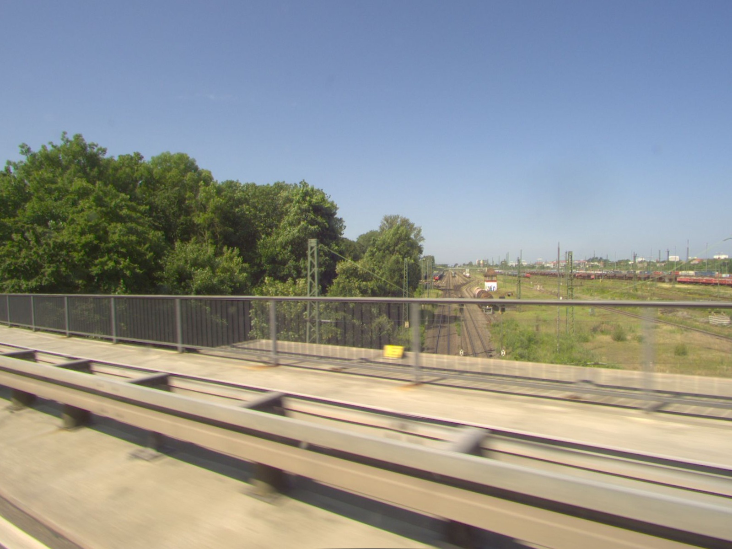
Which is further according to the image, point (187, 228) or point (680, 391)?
point (187, 228)

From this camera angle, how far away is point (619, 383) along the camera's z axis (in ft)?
109

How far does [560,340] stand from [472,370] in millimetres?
17186

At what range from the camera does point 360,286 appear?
4431 centimetres

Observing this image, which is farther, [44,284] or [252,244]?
[252,244]

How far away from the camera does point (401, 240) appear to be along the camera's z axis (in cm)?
7836

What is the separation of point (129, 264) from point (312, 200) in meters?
32.6

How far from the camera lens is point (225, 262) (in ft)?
147

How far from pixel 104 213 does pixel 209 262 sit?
9.36m

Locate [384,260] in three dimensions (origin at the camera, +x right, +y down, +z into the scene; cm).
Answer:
(308, -224, 7369)

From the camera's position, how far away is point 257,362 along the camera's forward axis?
6.99m

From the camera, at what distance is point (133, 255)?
114 feet

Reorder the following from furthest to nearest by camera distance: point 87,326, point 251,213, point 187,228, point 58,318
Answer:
point 251,213, point 187,228, point 58,318, point 87,326

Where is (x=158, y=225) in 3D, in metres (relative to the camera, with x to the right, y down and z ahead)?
(-23.86, -5.37, 51.80)

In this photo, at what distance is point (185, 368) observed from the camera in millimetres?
6715

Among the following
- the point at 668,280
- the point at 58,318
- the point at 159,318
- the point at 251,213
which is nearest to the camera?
the point at 159,318

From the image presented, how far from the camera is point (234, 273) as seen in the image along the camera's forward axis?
44323 mm

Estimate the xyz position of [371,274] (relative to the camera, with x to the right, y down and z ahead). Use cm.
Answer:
(49, 5, 4464)

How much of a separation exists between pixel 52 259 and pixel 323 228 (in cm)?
3713

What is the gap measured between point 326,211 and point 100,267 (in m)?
36.6

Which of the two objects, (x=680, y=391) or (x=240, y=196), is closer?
(x=680, y=391)

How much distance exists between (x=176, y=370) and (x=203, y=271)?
34.9m

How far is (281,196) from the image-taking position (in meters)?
67.8
